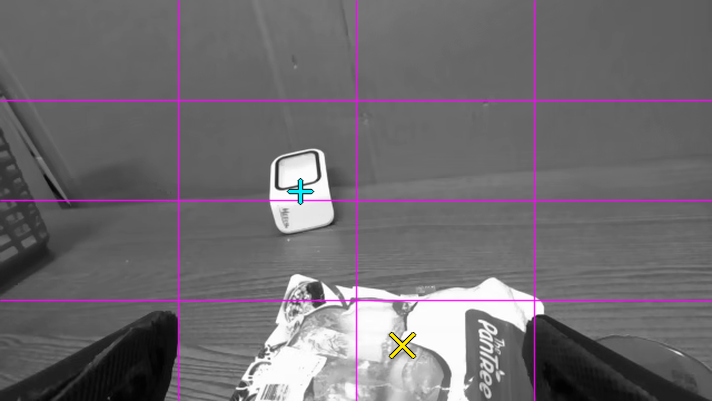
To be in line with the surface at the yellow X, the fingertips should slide 3.5 cm right.
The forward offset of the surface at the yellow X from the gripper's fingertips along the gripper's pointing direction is 11.9 cm.
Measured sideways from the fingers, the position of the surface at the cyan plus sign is 7.8 cm left.
